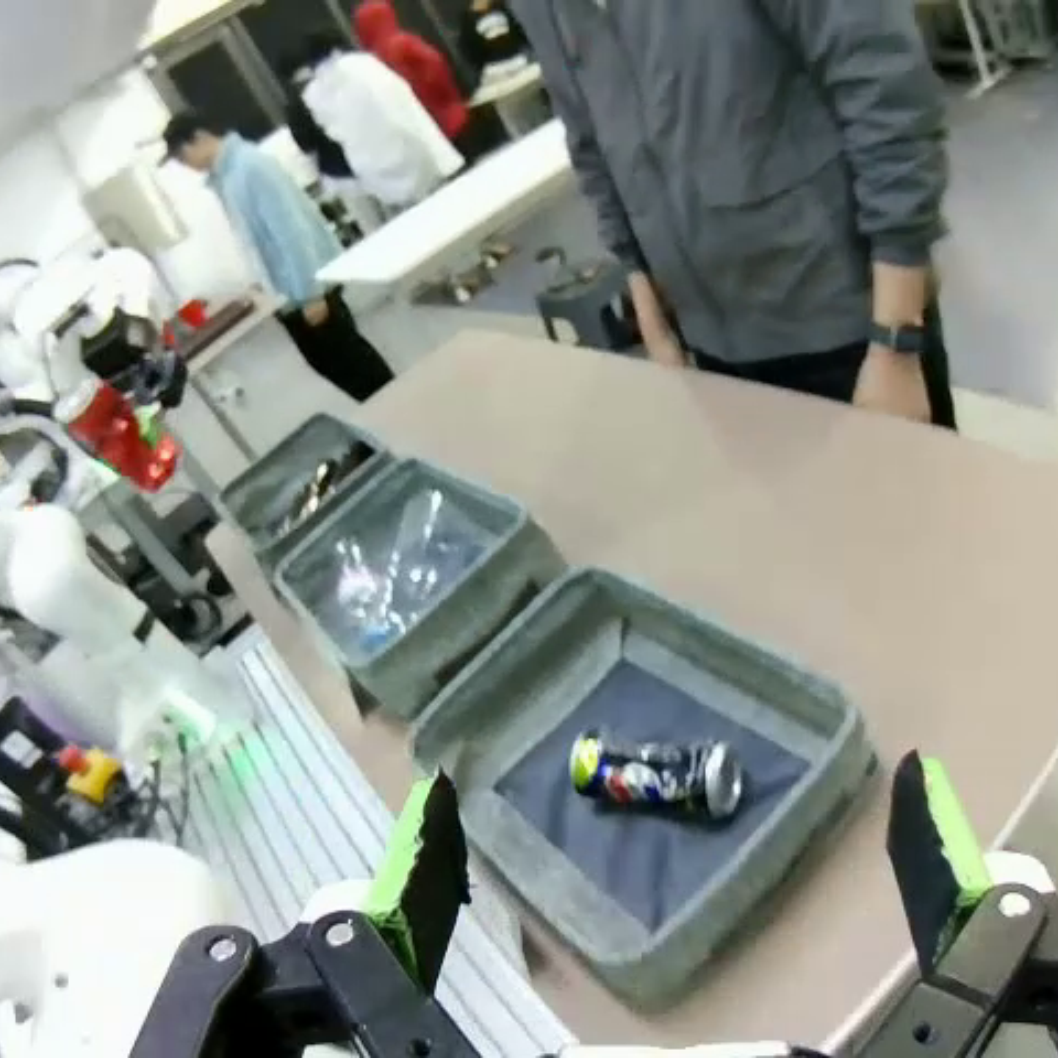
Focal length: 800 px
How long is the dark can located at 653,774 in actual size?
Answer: ~12.0 cm
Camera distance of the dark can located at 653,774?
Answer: ~51.4 cm
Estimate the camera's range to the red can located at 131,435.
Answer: ~67.4 cm
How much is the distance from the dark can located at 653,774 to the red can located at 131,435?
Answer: ~53.5 cm
